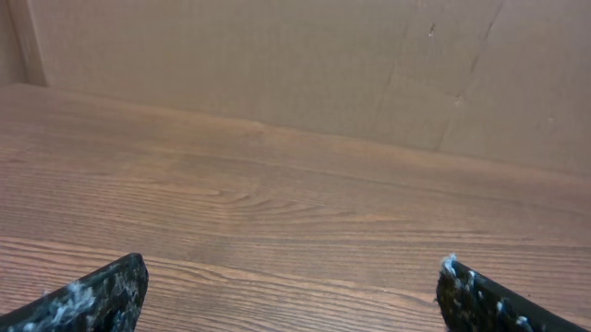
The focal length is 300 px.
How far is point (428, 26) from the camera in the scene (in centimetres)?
52.1

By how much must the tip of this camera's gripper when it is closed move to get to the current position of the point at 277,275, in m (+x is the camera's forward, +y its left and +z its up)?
(0.199, 0.018, -0.073)

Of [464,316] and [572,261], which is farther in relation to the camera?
[572,261]

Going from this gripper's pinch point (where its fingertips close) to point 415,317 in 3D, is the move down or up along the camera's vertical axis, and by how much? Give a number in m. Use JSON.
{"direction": "down", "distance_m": 0.106}

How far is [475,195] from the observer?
48.8 centimetres

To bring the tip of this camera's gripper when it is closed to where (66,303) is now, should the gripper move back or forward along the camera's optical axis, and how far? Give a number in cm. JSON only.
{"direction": "back", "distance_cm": 3.2}

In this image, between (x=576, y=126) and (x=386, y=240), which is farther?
(x=576, y=126)

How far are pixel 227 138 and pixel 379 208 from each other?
11.19 inches

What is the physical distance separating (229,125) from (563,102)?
0.65 metres

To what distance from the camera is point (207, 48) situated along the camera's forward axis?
1.797 ft

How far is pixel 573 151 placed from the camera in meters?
0.62

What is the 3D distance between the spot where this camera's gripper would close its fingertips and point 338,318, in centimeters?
20.0

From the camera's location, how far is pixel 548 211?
1.575 ft

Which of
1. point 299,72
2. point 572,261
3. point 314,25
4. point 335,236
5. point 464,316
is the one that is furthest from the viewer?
point 299,72

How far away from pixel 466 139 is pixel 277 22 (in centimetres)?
44.3

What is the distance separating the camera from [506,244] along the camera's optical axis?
39.0 cm

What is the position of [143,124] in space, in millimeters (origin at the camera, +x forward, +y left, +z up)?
(527, 269, 74)

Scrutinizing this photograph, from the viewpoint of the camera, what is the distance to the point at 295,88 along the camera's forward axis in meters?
0.58

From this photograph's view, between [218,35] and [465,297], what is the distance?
0.56 m

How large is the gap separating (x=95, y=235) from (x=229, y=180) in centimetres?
17.0

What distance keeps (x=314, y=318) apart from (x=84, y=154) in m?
0.38

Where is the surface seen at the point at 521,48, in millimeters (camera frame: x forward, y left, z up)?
(533, -404, 213)

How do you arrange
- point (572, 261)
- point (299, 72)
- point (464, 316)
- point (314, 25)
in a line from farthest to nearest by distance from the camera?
point (299, 72)
point (314, 25)
point (572, 261)
point (464, 316)

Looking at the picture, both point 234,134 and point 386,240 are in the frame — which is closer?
point 386,240

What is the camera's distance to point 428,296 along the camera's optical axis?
29.9 centimetres

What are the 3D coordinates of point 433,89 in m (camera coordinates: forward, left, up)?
(0.573, -0.263, 0.147)

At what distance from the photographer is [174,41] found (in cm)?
54.4
